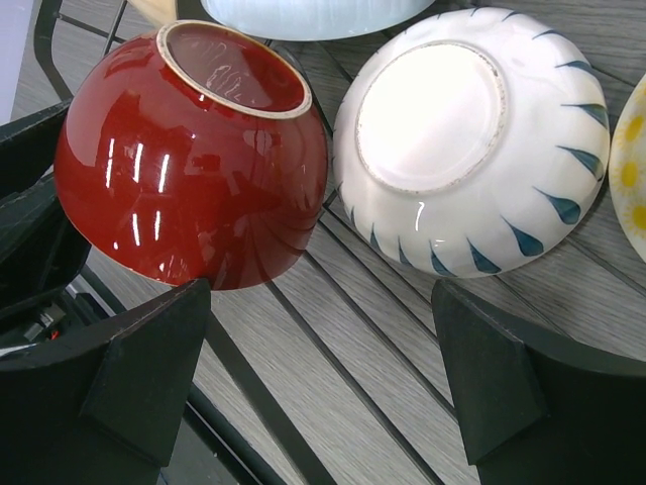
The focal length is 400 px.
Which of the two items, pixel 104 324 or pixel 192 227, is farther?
pixel 192 227

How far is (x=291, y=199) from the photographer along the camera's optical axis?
0.485 feet

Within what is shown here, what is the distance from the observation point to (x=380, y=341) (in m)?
0.224

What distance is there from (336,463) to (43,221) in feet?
0.669

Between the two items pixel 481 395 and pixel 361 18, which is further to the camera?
pixel 361 18

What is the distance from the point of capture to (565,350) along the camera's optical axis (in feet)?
0.266

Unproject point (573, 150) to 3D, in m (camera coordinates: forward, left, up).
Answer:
(0.123, -0.079, 0.029)

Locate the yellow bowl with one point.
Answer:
(631, 172)

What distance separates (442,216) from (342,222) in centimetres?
11.0

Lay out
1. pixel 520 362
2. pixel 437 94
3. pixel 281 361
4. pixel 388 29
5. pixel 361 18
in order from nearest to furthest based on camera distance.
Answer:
pixel 520 362 → pixel 437 94 → pixel 361 18 → pixel 388 29 → pixel 281 361

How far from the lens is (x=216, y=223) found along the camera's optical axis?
0.138 metres

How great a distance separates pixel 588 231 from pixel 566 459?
0.131 metres

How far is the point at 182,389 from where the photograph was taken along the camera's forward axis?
0.410ft

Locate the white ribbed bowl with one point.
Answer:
[474,142]

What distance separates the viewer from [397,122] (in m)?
0.141

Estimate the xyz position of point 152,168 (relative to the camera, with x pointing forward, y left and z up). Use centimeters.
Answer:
(13.0, 5.7, 2.4)

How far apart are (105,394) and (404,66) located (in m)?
0.136

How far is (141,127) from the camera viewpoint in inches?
5.06

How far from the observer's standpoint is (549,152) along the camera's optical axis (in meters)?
0.123
